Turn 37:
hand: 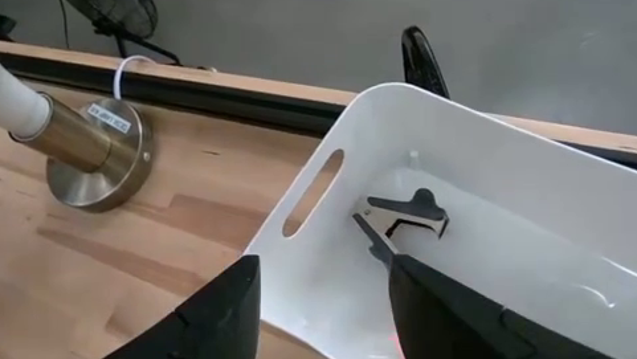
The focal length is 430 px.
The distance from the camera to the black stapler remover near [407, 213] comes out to 10.0in.
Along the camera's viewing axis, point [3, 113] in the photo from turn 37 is 10.1in out.
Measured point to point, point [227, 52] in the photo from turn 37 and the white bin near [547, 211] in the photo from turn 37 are 60.2in apart.
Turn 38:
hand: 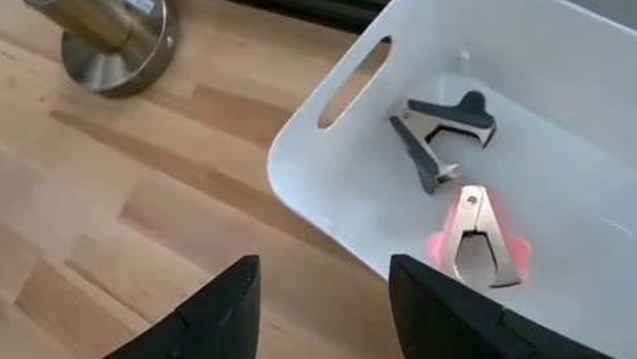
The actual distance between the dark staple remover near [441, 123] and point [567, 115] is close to 2.5in.
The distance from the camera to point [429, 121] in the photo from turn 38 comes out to 9.6in.
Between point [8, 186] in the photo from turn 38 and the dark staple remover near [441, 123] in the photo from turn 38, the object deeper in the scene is point [8, 186] in the photo from turn 38.
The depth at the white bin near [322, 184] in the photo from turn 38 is 9.8in.
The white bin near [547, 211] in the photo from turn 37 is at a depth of 9.3in.
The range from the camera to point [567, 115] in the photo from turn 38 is 9.1in.
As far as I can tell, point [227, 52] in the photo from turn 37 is 63.2in from the camera.
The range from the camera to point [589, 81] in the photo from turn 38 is 8.0in.
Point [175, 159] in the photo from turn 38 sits 11.8in from the camera.
